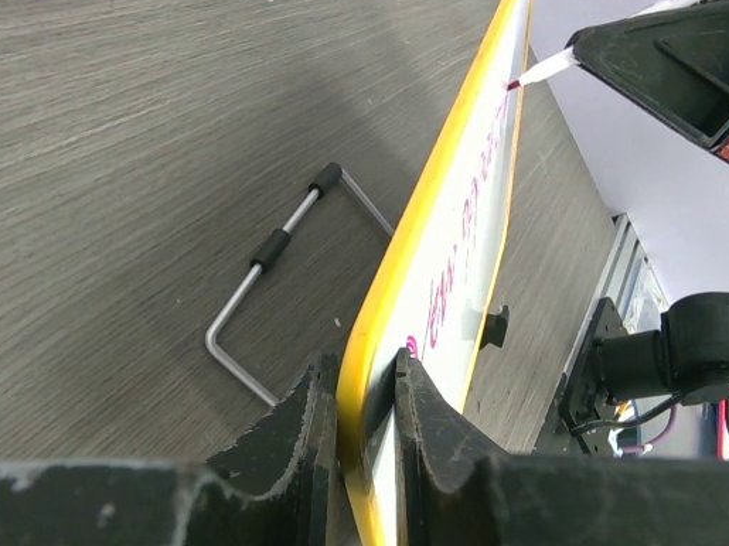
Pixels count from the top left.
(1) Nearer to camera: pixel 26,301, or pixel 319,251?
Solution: pixel 26,301
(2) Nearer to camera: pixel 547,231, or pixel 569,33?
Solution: pixel 547,231
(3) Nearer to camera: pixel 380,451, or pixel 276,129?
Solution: pixel 380,451
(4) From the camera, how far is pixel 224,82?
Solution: 307 mm
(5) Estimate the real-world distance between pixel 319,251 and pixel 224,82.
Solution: 104 mm
